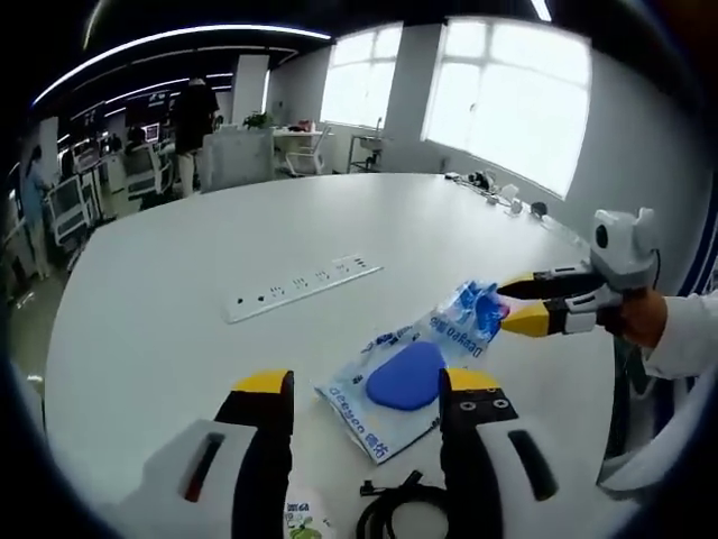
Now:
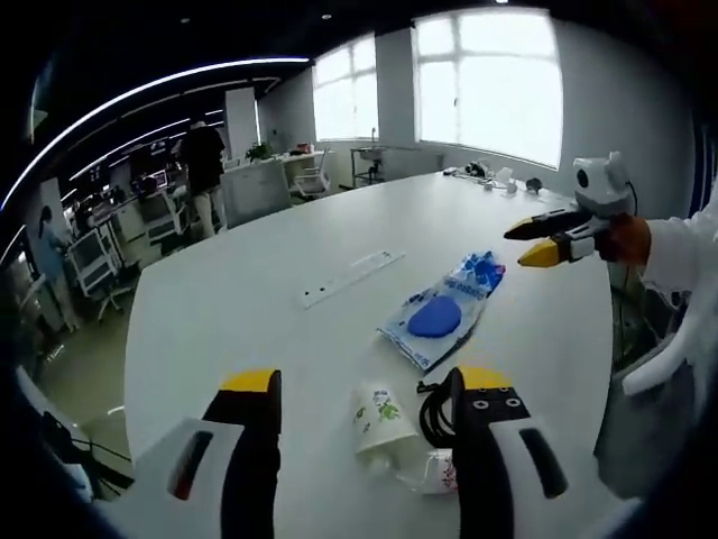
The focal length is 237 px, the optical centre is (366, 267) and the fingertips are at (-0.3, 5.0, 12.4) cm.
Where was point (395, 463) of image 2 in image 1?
out of view
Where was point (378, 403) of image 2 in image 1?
[291, 524]
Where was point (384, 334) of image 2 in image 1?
[325, 398]
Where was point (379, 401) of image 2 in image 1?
[294, 521]
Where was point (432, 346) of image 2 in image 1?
[396, 424]
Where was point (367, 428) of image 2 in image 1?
out of view
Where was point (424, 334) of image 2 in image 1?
[388, 403]
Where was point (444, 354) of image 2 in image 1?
[412, 440]
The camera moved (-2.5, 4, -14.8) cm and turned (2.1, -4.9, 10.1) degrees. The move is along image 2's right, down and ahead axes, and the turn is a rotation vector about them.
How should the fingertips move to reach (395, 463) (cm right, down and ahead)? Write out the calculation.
Match in image 1: out of view, so can't triangulate
Estimated depth ≈ 19.8 cm
Right of the camera ≈ 3.3 cm
Down from the camera ≈ 22.1 cm
From the fingertips = (right, down, depth) − fingertips = (3.3, 22.1, 19.8) − (-0.3, 5.0, 12.4) = (3.6, 17.1, 7.4) cm
Is that point where the fingertips would close? no
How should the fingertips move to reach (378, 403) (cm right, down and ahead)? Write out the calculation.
Match in image 1: (291, 524)
Lens distortion: too large to triangulate
Estimated depth ≈ 22.6 cm
Right of the camera ≈ 1.3 cm
Down from the camera ≈ 14.7 cm
From the fingertips = (right, down, depth) − fingertips = (1.3, 14.7, 22.6) − (-0.3, 5.0, 12.4) = (1.6, 9.7, 10.2) cm
Is that point where the fingertips would close? no
